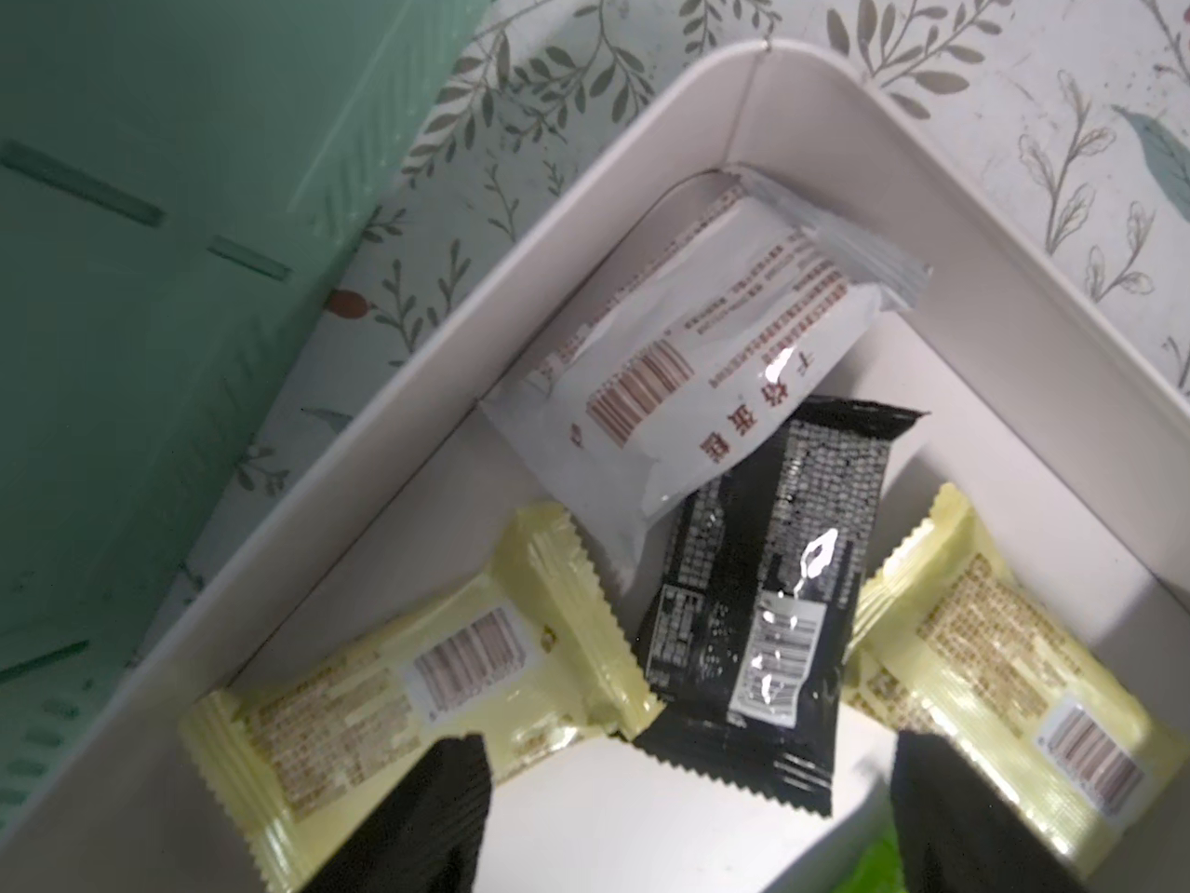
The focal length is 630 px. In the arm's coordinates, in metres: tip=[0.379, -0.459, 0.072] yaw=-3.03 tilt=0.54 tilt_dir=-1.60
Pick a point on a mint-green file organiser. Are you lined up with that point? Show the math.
Mint-green file organiser: pixel (80, 289)
Where the gripper would land: (665, 676)
Gap right in the picture ~ -0.082 m
Gap up in the picture ~ 0.066 m
Picture right, in the arm's axes = (cos(yaw), sin(yaw)) = (cos(-3.03), sin(-3.03)) = (-0.994, -0.111)
Picture up, in the arm's axes = (-sin(yaw), cos(yaw)) = (0.111, -0.994)
Move = gap right * picture right + gap up * picture up = -0.082 * (-0.994, -0.111) + 0.066 * (0.111, -0.994) = (0.089, -0.057) m
Target = tip + move = (0.379, -0.459) + (0.089, -0.057) = (0.468, -0.516) m
Length of the move = sqrt(0.089**2 + (-0.057)**2) = 0.106 m
Lined up (within 0.02 m)? 0.106 >= 0.02, so no
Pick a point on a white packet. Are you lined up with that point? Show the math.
White packet: pixel (687, 366)
Where the gripper would land: (665, 676)
Gap right in the picture ~ 0.005 m
Gap up in the picture ~ 0.062 m
Picture right, in the arm's axes = (cos(yaw), sin(yaw)) = (cos(-3.03), sin(-3.03)) = (-0.994, -0.111)
Picture up, in the arm's axes = (-sin(yaw), cos(yaw)) = (0.111, -0.994)
Move = gap right * picture right + gap up * picture up = 0.005 * (-0.994, -0.111) + 0.062 * (0.111, -0.994) = (0.002, -0.062) m
Target = tip + move = (0.379, -0.459) + (0.002, -0.062) = (0.381, -0.521) m
Length of the move = sqrt(0.002**2 + (-0.062)**2) = 0.062 m
Lined up (within 0.02 m)? 0.062 >= 0.02, so no
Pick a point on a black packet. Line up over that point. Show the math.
Black packet: pixel (764, 610)
Where the gripper would land: (665, 676)
Gap right in the picture ~ 0.022 m
Gap up in the picture ~ 0.013 m
Picture right, in the arm's axes = (cos(yaw), sin(yaw)) = (cos(-3.03), sin(-3.03)) = (-0.994, -0.111)
Picture up, in the arm's axes = (-sin(yaw), cos(yaw)) = (0.111, -0.994)
Move = gap right * picture right + gap up * picture up = 0.022 * (-0.994, -0.111) + 0.013 * (0.111, -0.994) = (-0.020, -0.015) m
Target = tip + move = (0.379, -0.459) + (-0.020, -0.015) = (0.359, -0.474) m
Length of the move = sqrt((-0.020)**2 + (-0.015)**2) = 0.025 m
Lined up before the move (within 0.02 m)? 0.025 >= 0.02, so no
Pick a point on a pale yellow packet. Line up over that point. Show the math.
Pale yellow packet: pixel (407, 697)
Where the gripper would land: (665, 676)
Gap right in the picture ~ -0.055 m
Gap up in the picture ~ -0.004 m
Picture right, in the arm's axes = (cos(yaw), sin(yaw)) = (cos(-3.03), sin(-3.03)) = (-0.994, -0.111)
Picture up, in the arm's axes = (-sin(yaw), cos(yaw)) = (0.111, -0.994)
Move = gap right * picture right + gap up * picture up = -0.055 * (-0.994, -0.111) + (-0.004) * (0.111, -0.994) = (0.054, 0.010) m
Target = tip + move = (0.379, -0.459) + (0.054, 0.010) = (0.433, -0.449) m
Length of the move = sqrt(0.054**2 + 0.010**2) = 0.055 m
Lined up before the move (within 0.02 m)? 0.055 >= 0.02, so no
